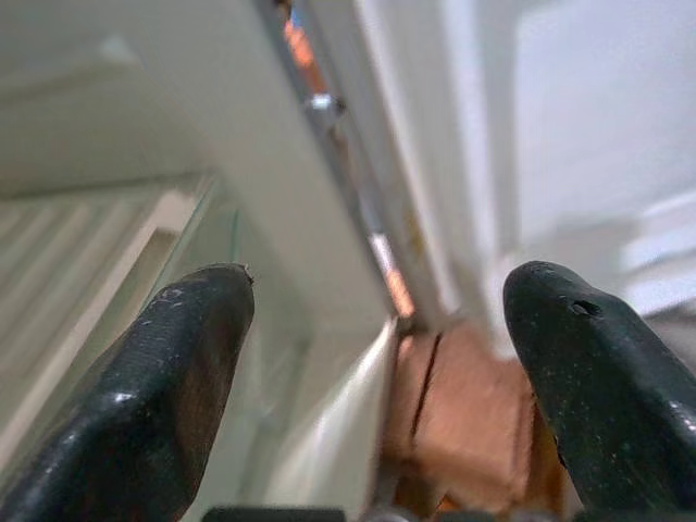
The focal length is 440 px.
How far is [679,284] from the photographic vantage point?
1.110 feet

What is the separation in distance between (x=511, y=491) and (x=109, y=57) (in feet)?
1.703

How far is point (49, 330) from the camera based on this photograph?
241mm

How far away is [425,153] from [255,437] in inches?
11.09

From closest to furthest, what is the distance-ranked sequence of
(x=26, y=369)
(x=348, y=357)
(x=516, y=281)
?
(x=516, y=281) < (x=26, y=369) < (x=348, y=357)

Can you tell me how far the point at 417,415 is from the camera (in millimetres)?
461

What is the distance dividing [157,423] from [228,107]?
265 millimetres

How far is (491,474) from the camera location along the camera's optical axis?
43.5 cm

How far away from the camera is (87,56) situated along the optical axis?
0.271 m

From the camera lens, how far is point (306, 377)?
1.485 feet

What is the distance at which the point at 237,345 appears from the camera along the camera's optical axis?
0.094 meters

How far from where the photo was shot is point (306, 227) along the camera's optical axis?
0.373 meters

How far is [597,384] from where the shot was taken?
0.225 feet

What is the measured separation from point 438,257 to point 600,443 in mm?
311

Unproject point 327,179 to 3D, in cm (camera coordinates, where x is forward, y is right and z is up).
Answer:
(33.1, -1.7, 6.0)

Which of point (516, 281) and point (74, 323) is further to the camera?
point (74, 323)

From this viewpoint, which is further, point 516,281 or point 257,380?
point 257,380

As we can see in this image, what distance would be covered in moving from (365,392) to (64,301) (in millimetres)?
274

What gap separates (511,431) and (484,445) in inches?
1.20

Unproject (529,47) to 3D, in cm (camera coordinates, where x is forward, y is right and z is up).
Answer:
(26.3, 10.7, 12.7)

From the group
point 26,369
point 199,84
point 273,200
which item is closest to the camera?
point 26,369

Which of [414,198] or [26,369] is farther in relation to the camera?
[414,198]

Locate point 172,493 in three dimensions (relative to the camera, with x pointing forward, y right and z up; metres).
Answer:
(0.066, -0.027, -0.035)
